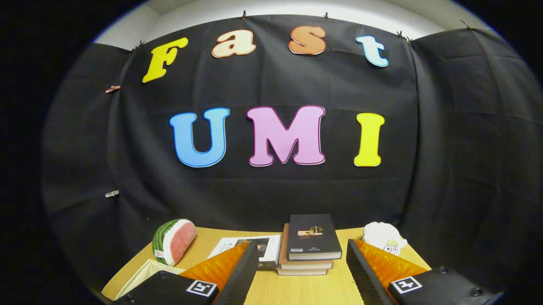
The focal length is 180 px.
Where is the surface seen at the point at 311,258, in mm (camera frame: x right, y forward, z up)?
(108, 437, -356)

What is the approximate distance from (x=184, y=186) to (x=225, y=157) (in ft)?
1.01

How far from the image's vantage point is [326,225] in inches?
23.43

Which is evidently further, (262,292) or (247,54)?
(247,54)

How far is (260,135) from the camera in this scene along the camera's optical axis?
32.90 inches

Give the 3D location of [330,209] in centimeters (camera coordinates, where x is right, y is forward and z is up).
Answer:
(29.6, 83.9, -33.3)

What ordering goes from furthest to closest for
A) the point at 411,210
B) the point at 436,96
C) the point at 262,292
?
the point at 411,210, the point at 436,96, the point at 262,292

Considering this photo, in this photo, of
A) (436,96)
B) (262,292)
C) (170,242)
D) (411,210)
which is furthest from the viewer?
(411,210)

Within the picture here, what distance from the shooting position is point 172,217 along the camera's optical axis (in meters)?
0.90

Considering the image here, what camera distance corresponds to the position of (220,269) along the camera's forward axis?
9.1cm

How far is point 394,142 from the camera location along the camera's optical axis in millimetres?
802

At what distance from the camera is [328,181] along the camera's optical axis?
0.83 meters

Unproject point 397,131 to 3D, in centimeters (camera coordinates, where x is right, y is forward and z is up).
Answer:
(66.5, 79.5, 15.5)

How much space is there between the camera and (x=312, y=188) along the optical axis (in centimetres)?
83.7

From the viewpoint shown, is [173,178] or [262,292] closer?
[262,292]

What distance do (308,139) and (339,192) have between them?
341 mm

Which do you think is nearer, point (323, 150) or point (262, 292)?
point (262, 292)

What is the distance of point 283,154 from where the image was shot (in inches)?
32.90

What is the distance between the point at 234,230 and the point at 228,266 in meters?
0.87

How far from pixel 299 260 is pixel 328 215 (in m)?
0.30

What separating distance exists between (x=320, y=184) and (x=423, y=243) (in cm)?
84.5

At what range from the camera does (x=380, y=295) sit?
0.05 meters

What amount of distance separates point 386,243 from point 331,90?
0.79 meters
